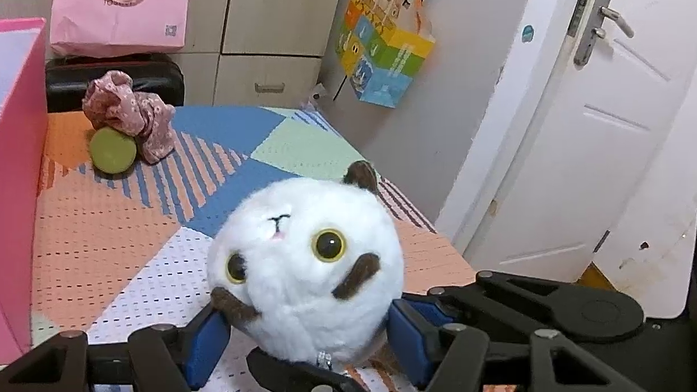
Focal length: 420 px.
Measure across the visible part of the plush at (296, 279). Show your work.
Real size: about 6.9 cm
Opposite edges: (212, 301), (402, 252)
Size in pixels = sqrt((402 - 212)^2 + (301 - 252)^2) = 196 px
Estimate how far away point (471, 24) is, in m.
0.752
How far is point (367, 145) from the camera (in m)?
1.135
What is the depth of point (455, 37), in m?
0.794
